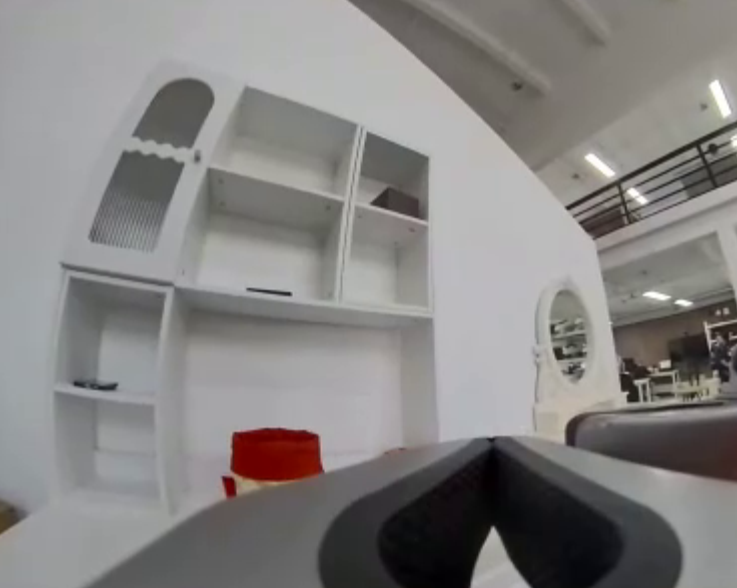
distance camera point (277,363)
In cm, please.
I'd say 94.1cm.
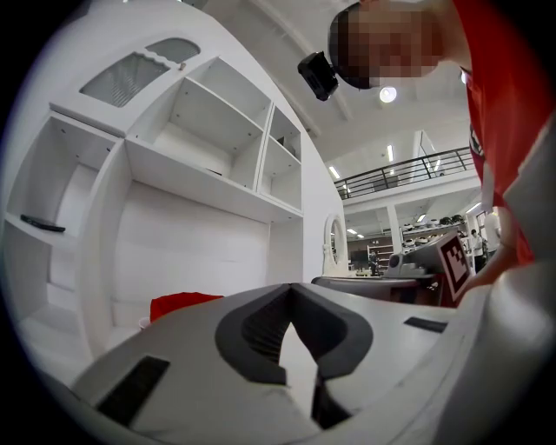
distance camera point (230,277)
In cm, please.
I'd say 54.3cm.
